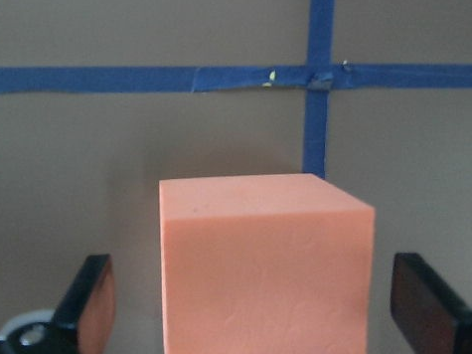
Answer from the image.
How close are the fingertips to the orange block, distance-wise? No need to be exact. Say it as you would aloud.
Three centimetres.

